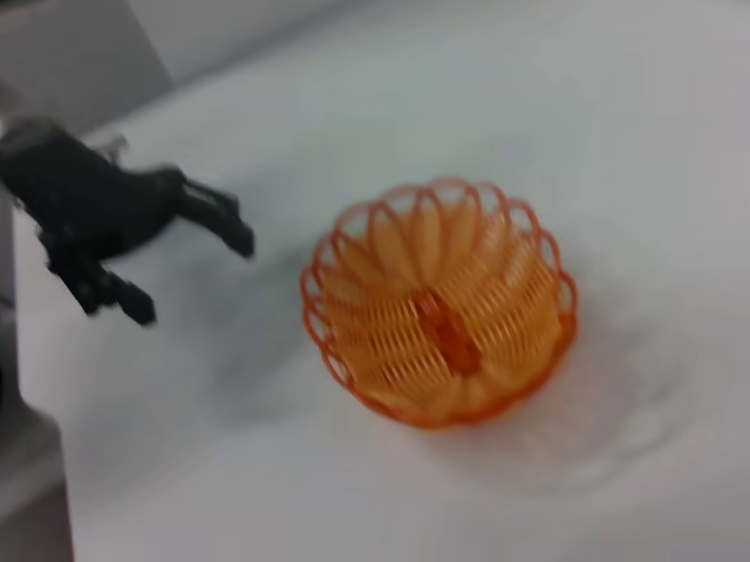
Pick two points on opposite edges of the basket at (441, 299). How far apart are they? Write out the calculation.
Actual size ≈ 13.9 cm
Opposite edges: (323, 354), (558, 253)
Size in the image = √((558 − 323)² + (354 − 253)²) = 256 px
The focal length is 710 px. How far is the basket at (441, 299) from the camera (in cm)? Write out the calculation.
Depth = focal length × actual size / size in the image = 710 × 13.9 / 256 = 38.6 cm
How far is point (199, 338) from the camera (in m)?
0.452
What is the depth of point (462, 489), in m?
0.308
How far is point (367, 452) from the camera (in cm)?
34.1
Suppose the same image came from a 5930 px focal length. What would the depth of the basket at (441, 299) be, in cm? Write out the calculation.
Depth = focal length × actual size / size in the image = 5930 × 13.9 / 256 = 322.0 cm
